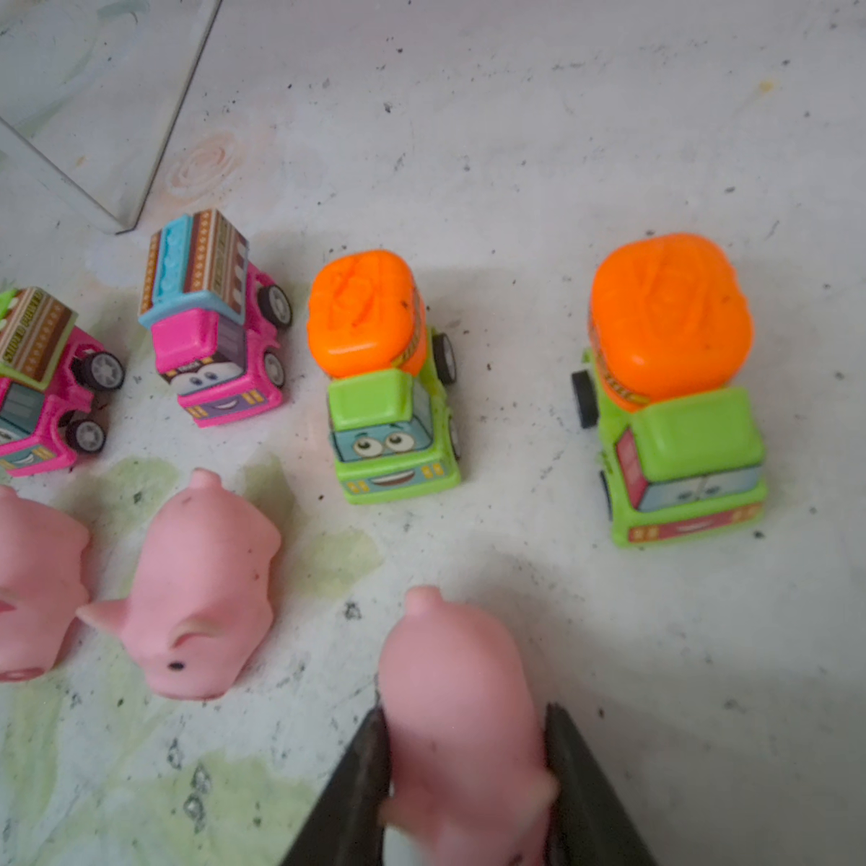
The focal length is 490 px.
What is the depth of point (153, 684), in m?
0.110
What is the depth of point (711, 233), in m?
0.128
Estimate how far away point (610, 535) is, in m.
0.110
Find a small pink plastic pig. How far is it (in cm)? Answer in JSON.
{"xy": [193, 620], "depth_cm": 10.5}
